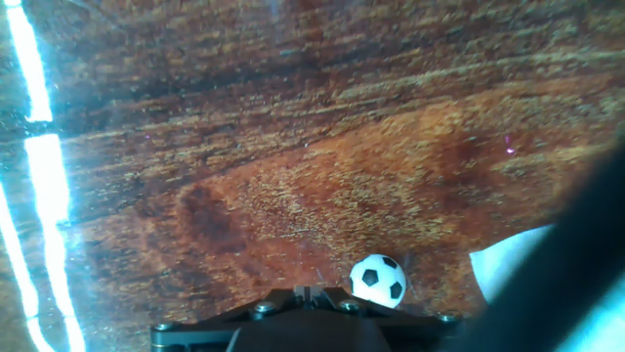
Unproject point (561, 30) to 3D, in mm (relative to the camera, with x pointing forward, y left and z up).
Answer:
(292, -162, 93)

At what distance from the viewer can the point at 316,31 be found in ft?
0.949

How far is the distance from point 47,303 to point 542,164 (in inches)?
13.72

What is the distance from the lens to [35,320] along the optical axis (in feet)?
0.991

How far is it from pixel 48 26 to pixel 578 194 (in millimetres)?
368

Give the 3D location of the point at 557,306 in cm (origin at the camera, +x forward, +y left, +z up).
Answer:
(30.5, -16.6, -9.3)

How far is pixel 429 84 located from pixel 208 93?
0.146 metres

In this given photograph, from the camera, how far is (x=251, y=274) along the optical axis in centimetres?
30.1

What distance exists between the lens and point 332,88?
0.960 feet

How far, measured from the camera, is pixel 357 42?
290 mm

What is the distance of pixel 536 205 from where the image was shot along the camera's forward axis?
301 mm

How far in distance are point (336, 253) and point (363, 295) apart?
0.041 metres

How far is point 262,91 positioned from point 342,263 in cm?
12.8

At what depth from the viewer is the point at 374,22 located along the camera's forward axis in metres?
0.290

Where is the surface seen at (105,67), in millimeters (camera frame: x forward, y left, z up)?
(289, 136, 67)

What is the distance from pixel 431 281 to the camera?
0.303 meters

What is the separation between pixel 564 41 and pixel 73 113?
0.327 m

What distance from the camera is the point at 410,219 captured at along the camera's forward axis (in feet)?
0.984
